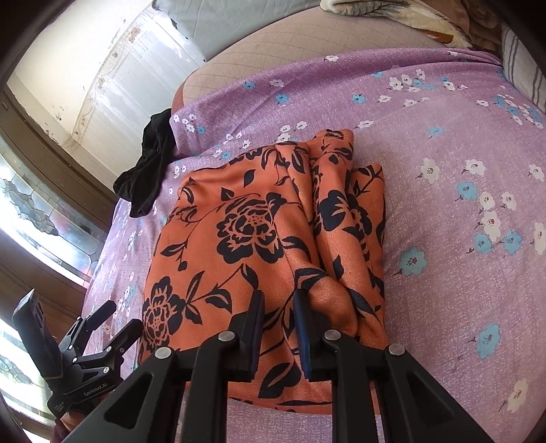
What's the range from the camera to the point at (x=133, y=160)? Roughly is fine. Answer: 92 cm
The point at (x=132, y=331) vs the point at (x=311, y=284), which is nearer the lens? Answer: the point at (x=311, y=284)
what is distance of the point at (x=219, y=316) to the camera
Roughly is fine. Answer: 13 cm
Give the depth of the point at (x=159, y=332) relative to the camera. Roughly is fine. Answer: 15 cm
